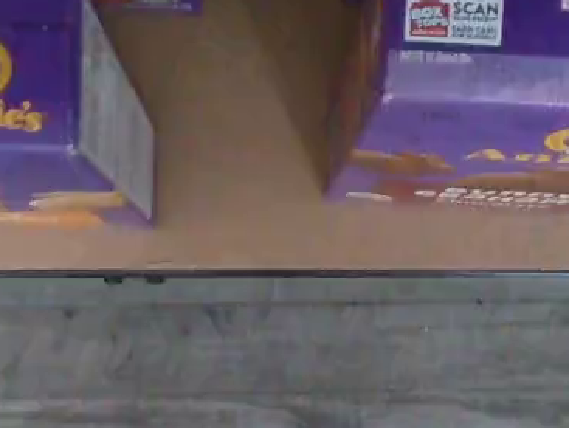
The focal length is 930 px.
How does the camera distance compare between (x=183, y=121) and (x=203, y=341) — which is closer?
(x=183, y=121)

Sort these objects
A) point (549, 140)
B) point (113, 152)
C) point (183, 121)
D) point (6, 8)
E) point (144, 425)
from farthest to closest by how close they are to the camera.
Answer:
point (144, 425), point (183, 121), point (113, 152), point (549, 140), point (6, 8)

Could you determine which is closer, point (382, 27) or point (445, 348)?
point (382, 27)

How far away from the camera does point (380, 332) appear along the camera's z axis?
50.1 centimetres

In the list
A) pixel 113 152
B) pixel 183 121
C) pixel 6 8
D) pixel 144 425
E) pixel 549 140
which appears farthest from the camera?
pixel 144 425

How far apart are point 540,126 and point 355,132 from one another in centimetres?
6.4

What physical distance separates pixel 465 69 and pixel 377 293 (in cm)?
27.5

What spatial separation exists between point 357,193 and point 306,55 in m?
0.083

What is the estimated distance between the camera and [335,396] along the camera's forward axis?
496mm

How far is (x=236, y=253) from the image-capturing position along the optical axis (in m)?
0.435

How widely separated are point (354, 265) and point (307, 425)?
0.107 meters

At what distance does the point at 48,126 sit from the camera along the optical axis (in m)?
0.235

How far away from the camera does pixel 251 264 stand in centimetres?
43.5

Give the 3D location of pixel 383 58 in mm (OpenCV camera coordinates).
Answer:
(26, -40, 243)

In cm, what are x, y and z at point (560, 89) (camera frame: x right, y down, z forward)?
(7.0, -3.2, 24.0)

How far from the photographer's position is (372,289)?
1.652 feet

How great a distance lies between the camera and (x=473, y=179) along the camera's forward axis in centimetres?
33.9

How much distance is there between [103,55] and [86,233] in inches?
6.63

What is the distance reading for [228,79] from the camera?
17.45 inches

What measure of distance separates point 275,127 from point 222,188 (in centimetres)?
3.8

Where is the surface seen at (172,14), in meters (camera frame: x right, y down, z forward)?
(-0.053, -0.094, 0.445)

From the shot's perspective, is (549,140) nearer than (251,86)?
Yes

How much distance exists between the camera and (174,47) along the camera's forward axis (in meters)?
0.443
